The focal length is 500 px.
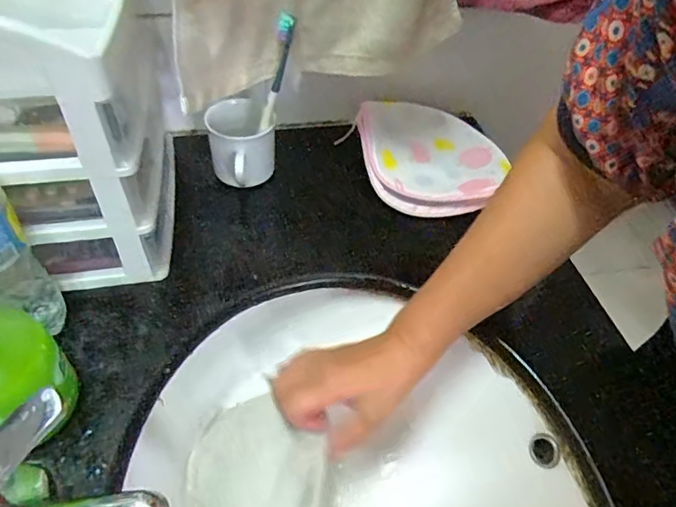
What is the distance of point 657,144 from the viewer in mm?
297

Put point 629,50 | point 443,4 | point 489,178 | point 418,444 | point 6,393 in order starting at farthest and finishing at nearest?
point 489,178 > point 418,444 > point 443,4 > point 6,393 > point 629,50

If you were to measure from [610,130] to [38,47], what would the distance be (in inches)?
14.26

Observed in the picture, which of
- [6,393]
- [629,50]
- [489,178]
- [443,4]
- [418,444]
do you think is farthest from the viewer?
[489,178]

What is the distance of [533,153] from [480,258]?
0.312 ft

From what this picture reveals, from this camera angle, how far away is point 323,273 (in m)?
0.515

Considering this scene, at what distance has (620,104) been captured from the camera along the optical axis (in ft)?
0.999

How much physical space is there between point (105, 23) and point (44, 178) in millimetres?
134

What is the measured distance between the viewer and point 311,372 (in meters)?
0.425

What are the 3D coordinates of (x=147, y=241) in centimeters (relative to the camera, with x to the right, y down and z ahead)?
(-17.4, -1.1, 45.1)

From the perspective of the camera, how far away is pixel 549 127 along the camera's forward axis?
398mm

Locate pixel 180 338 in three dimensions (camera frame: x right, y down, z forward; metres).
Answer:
(-0.144, 0.078, 0.456)

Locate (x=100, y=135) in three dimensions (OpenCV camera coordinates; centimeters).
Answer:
(-17.6, -8.7, 36.3)

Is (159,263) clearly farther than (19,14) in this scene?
Yes

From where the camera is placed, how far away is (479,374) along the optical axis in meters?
0.531

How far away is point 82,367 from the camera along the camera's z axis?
16.66 inches

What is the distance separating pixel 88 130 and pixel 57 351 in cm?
16.8

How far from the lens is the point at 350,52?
483mm

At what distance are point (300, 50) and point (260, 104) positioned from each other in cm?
12.4

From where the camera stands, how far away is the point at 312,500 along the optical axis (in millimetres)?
384

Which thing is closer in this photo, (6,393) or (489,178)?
(6,393)

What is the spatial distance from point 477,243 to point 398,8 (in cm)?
21.9

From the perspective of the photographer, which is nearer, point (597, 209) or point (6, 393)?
point (6, 393)
